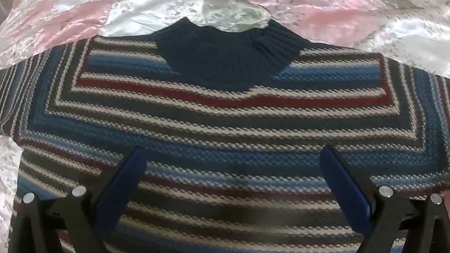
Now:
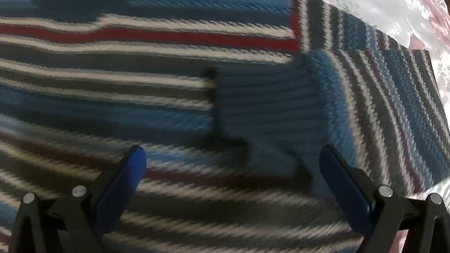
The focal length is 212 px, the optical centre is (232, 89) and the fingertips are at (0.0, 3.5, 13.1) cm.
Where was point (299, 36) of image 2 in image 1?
[388, 92]
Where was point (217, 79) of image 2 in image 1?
[344, 130]
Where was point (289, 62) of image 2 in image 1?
[386, 112]
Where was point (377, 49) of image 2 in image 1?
[438, 91]
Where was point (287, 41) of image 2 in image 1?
[382, 97]
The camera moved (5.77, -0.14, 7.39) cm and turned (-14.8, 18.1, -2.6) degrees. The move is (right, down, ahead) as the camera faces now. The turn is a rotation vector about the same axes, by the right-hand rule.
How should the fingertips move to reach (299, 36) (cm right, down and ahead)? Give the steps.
Same point in image 1: (388, 92)
Lens distortion: too large to triangulate
Estimated depth ≈ 16.5 cm
Right of the camera ≈ 5.5 cm
Down from the camera ≈ -4.4 cm
From the fingertips = (right, down, depth) - fingertips = (5.5, -4.4, 16.5) - (0.0, 3.5, 13.1) = (5.5, -7.9, 3.4) cm
Between the fingers? no
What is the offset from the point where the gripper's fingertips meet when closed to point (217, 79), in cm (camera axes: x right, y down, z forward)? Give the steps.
Same point in image 1: (344, 130)
Lens distortion: too large to triangulate
Estimated depth ≈ 14.2 cm
Right of the camera = (x - centre x) × depth / focal length = (217 - 232) × 14.2 / 212 = -1.0 cm
Down from the camera = (y - centre y) × depth / focal length = (79 - 89) × 14.2 / 212 = -0.7 cm
From the fingertips = (right, down, depth) - fingertips = (-1.0, -0.7, 14.2) - (0.0, 3.5, 13.1) = (-1.0, -4.2, 1.1) cm
Between the fingers? no
